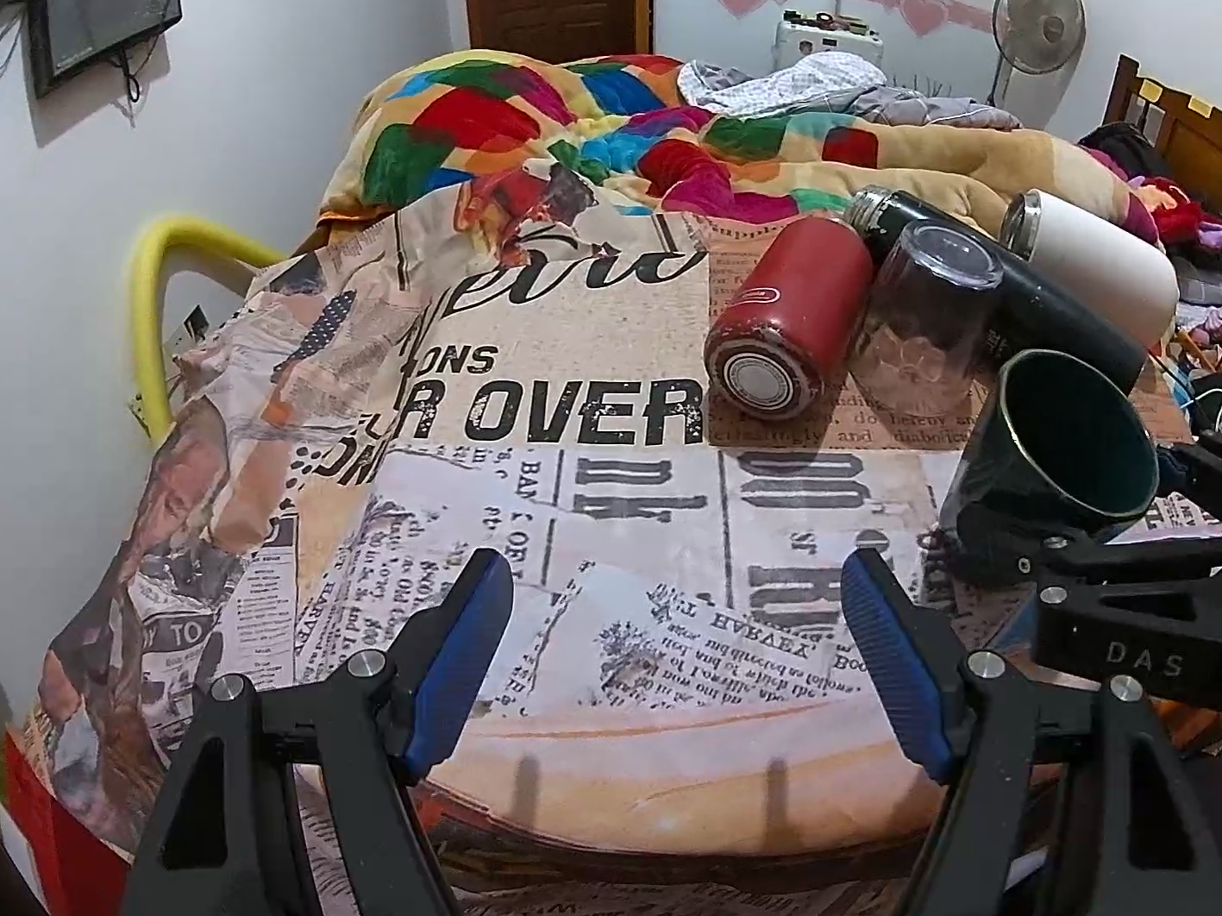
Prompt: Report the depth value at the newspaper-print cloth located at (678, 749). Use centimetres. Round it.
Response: Approximately 16 centimetres.

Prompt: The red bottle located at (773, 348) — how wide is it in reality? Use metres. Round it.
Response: Maybe 0.06 metres.

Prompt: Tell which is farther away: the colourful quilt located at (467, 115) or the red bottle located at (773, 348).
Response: It's the colourful quilt.

